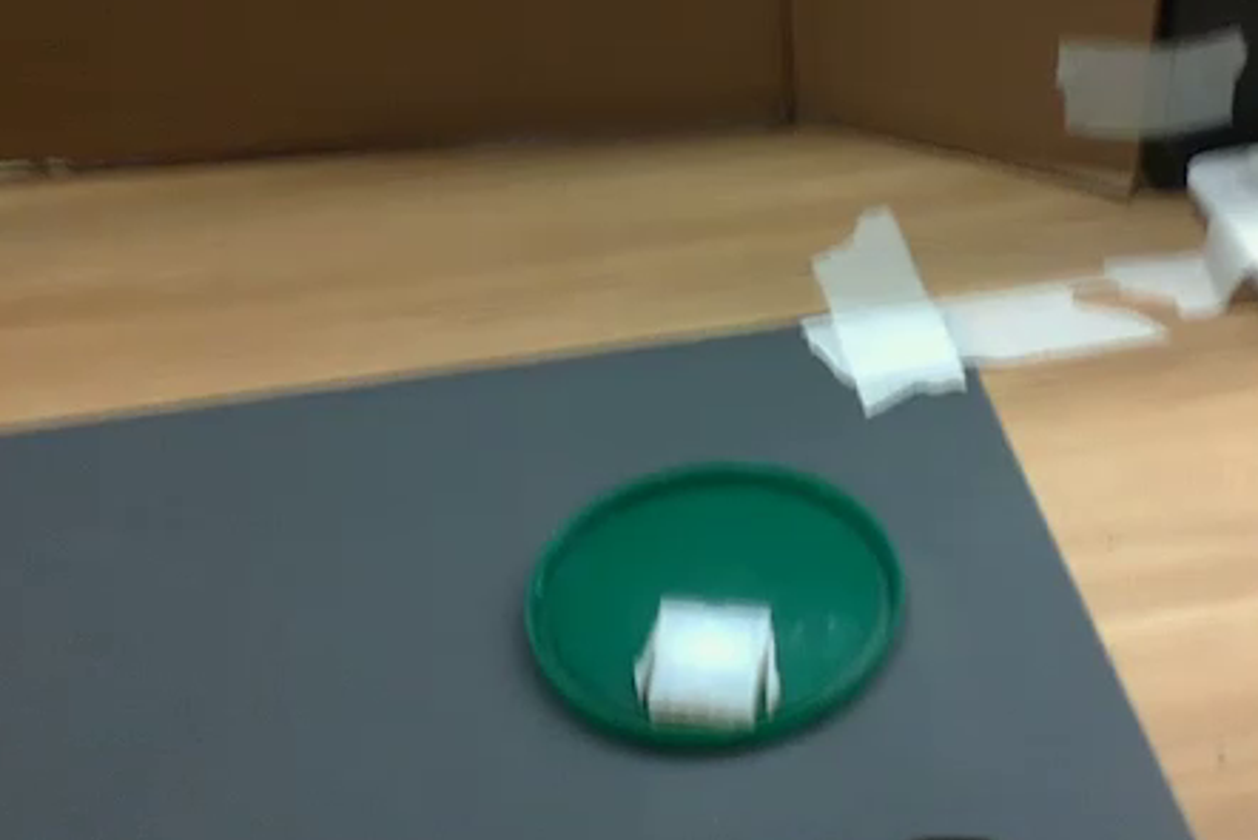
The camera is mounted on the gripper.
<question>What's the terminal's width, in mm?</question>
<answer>31 mm</answer>
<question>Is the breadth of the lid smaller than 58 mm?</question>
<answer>no</answer>
